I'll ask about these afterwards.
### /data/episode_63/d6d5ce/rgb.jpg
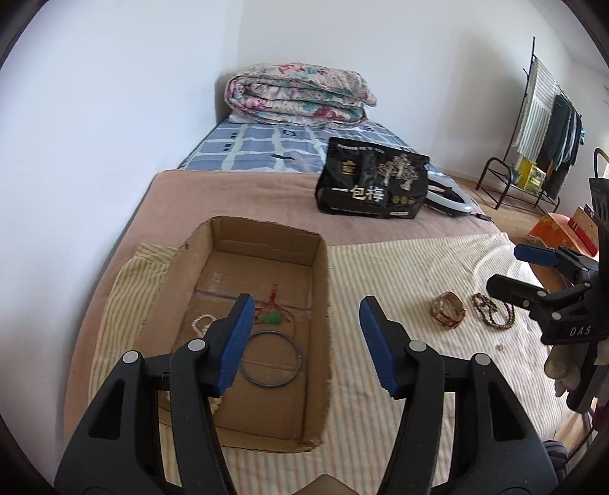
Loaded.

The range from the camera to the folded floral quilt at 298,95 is 97.2 cm.
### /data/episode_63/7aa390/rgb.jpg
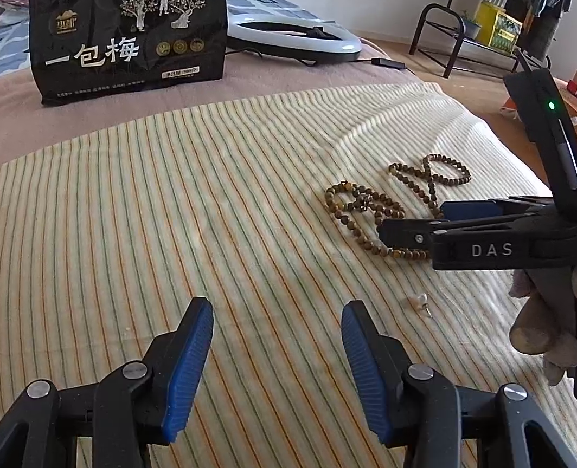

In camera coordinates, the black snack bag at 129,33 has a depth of 29.6 cm.
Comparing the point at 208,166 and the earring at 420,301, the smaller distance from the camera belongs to the earring at 420,301.
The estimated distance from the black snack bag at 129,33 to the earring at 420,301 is 39.1 cm.
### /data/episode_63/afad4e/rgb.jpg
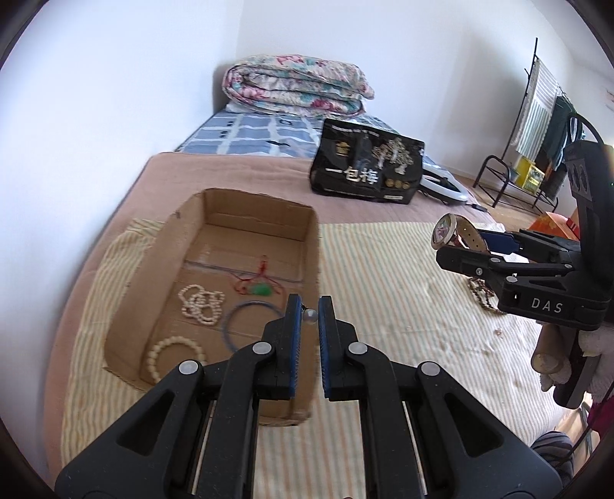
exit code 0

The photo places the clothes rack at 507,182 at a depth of 138.0 cm.
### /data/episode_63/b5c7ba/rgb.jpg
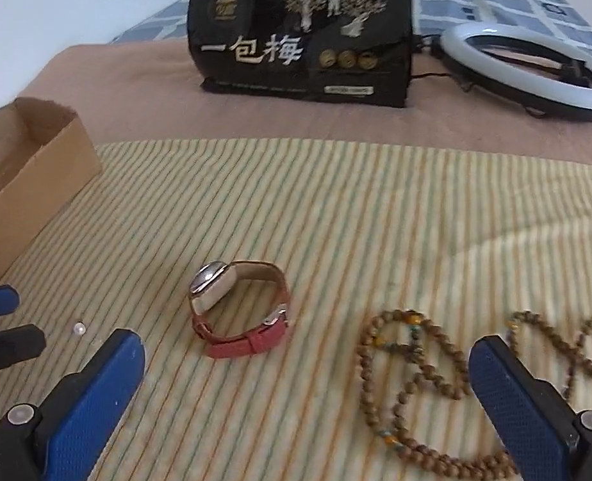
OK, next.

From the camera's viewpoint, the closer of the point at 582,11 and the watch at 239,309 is the watch at 239,309.
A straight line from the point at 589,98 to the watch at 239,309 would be 39.4 cm long.
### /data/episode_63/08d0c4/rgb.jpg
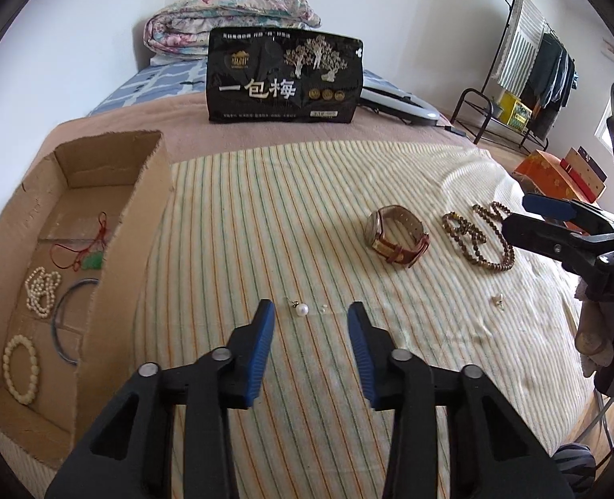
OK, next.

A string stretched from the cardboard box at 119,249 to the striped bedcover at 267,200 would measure 14.2 cm.
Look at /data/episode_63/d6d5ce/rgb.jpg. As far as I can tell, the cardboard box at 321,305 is 25.2 cm from the camera.
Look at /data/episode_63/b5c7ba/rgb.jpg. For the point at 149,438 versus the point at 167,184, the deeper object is the point at 167,184.
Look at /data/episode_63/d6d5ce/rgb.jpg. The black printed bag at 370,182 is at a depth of 44.8 cm.
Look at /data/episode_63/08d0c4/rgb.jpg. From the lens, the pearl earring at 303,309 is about 16.3 cm away.
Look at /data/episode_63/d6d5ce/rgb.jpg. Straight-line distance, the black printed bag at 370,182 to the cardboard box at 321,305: 29.4 cm.
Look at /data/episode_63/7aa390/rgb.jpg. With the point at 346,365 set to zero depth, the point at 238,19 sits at 33.8 cm.
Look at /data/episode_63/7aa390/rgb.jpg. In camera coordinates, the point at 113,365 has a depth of 15.2 cm.
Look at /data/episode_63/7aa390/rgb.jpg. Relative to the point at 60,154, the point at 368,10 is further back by 141.9 cm.
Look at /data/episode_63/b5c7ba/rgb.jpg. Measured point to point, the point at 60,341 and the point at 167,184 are 15.8 cm apart.
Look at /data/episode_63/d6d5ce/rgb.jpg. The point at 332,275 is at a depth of 34.7 cm.
